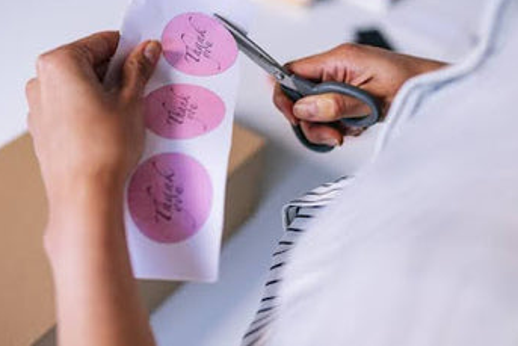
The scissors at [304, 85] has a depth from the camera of 32 inches.
